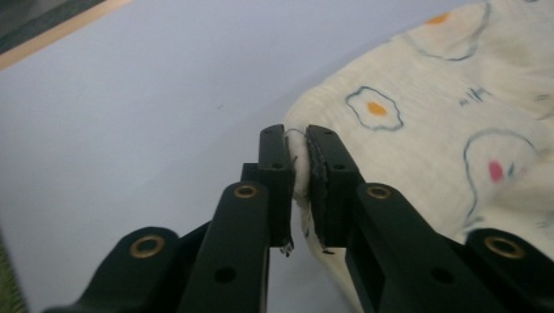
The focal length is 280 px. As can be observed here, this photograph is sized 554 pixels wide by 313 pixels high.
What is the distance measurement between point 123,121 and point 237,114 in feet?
0.25

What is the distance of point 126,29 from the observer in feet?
0.70

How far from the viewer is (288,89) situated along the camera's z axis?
19.0cm

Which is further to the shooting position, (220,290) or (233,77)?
(233,77)

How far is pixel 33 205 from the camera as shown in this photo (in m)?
0.17

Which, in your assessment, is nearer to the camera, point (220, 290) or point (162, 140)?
point (220, 290)

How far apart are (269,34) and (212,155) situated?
10.1cm

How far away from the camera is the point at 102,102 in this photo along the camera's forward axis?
0.628 feet

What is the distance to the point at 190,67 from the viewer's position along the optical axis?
20.0 cm

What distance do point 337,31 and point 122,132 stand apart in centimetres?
16.4

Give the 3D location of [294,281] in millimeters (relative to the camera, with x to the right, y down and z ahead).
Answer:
(9, 65, 148)

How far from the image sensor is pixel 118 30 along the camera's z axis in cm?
21.3

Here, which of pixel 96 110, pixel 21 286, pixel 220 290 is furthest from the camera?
pixel 96 110

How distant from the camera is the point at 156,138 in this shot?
0.18m

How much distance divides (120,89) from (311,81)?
5.17 inches

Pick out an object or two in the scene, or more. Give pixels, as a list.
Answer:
- cloth (423,123)

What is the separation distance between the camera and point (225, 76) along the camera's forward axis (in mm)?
196

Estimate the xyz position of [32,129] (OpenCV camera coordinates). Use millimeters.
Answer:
(-161, -18, 185)
